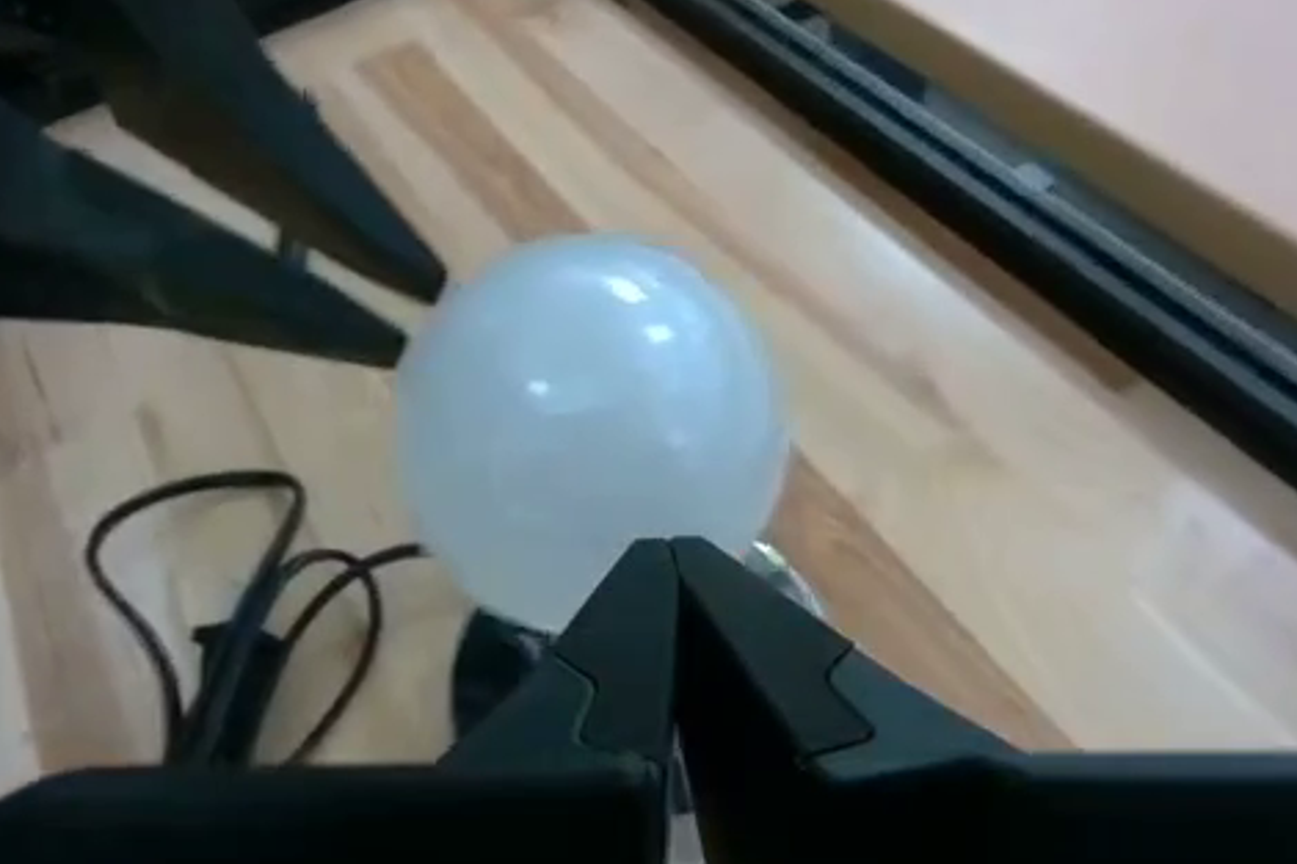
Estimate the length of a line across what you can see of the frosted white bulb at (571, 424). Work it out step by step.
Actual span: about 5.3 cm
Edges: (406, 495), (762, 344)
Span in pixels = sqrt((762 - 406)^2 + (495 - 344)^2) = 387 px
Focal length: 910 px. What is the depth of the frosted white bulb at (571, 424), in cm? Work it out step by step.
Depth = focal length * actual span / span in pixels = 910 * 5.3 / 387 = 12.5 cm
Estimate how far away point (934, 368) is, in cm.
29.0
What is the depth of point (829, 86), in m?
0.354
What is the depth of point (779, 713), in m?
0.066
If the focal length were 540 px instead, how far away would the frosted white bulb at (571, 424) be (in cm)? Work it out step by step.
Depth = focal length * actual span / span in pixels = 540 * 5.3 / 387 = 7.4 cm
